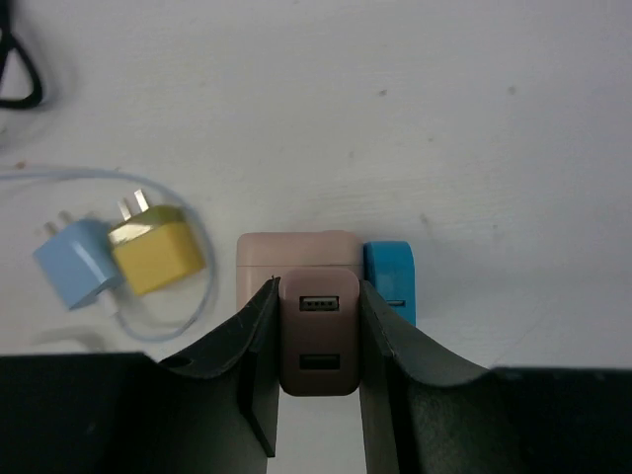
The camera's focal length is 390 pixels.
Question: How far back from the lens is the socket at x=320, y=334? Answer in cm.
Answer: 11.1 cm

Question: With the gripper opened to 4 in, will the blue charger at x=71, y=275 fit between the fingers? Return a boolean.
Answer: true

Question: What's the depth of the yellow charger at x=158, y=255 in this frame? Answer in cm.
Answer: 22.5 cm

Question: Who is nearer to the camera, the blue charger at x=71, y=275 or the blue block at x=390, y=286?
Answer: the blue block

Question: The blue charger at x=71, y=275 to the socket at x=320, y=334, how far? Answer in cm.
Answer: 19.3 cm

